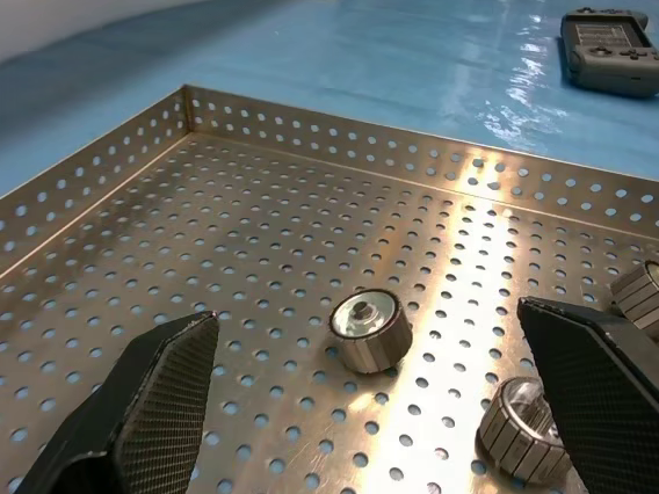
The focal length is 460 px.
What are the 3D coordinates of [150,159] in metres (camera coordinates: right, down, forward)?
(-0.135, -0.066, 0.343)

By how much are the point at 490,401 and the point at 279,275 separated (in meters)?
0.127

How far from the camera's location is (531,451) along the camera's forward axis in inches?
6.67

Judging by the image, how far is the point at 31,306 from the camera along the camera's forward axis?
23.4 centimetres

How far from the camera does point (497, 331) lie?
235 millimetres

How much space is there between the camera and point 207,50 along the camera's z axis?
535mm

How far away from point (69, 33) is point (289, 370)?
22.04 inches

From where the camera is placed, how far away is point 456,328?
0.233 metres

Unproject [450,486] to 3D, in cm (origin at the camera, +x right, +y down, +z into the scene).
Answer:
(4.7, 9.4, 17.4)

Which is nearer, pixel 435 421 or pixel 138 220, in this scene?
pixel 435 421

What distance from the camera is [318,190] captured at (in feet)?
1.058

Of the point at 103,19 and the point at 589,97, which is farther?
the point at 103,19

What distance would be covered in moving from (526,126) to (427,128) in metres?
0.089

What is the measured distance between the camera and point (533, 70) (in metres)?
0.512

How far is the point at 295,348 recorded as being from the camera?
220 millimetres

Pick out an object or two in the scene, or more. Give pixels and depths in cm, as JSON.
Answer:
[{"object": "roller", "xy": [368, 329], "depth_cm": 20.1}]

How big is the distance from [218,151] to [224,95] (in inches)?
1.70

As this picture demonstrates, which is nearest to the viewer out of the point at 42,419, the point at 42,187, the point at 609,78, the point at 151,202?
the point at 42,419
